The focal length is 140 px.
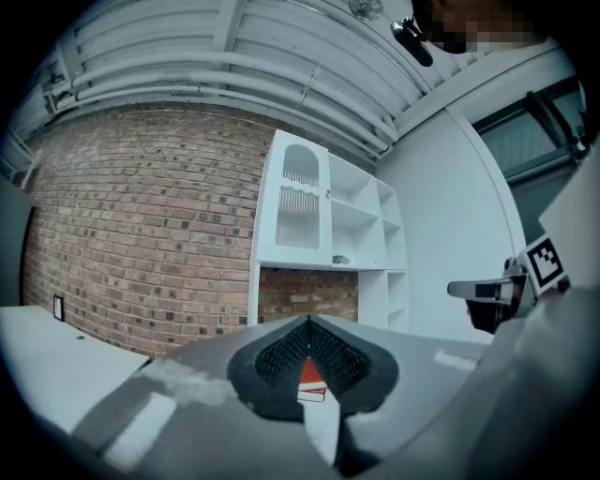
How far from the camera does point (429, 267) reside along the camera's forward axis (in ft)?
2.99

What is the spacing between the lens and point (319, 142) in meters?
1.17

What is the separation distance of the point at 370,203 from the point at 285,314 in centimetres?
87.2

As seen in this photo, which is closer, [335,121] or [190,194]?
[190,194]

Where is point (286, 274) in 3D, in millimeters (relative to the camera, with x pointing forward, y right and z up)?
(793, -104, -184)

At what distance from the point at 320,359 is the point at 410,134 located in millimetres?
1949

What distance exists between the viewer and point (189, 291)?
559 millimetres

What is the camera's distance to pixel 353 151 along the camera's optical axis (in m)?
1.40

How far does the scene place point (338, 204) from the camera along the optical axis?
27.09 inches

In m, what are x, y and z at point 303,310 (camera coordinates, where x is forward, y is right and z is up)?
(0.790, -0.008, -0.408)

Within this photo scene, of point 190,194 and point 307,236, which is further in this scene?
point 190,194

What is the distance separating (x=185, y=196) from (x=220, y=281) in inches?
20.03

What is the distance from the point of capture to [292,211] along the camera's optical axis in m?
0.56

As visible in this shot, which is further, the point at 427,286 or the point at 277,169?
the point at 427,286

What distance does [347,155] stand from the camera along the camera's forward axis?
1316 mm

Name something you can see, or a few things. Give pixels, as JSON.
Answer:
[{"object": "book", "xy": [311, 380]}]

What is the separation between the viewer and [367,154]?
1.46m

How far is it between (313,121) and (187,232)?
1281 millimetres
